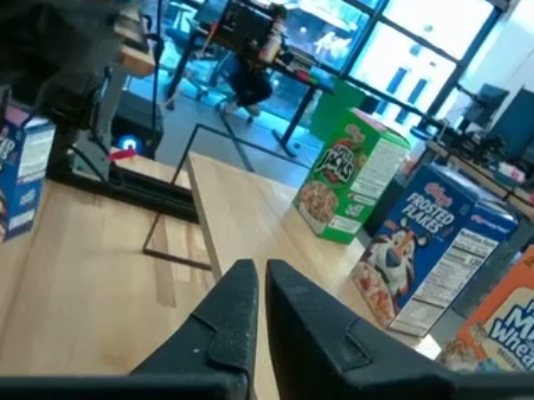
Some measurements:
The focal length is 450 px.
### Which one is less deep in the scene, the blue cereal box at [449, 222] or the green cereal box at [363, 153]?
blue cereal box

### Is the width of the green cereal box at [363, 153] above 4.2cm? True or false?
true

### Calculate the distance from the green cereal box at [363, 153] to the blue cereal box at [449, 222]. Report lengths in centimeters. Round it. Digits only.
12

